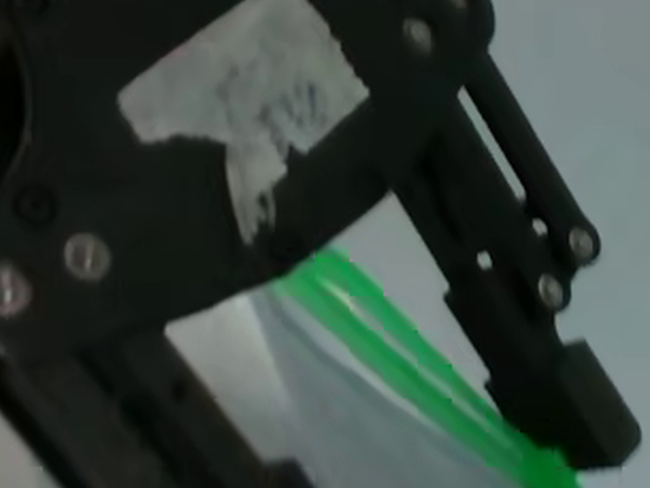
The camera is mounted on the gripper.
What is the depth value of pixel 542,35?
19.5 inches or so.
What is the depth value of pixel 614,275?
18.8 inches or so.
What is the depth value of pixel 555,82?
19.3 inches or so.
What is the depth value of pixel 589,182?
19.0 inches or so.
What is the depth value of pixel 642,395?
18.6 inches or so.
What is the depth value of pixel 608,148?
18.7 inches or so.
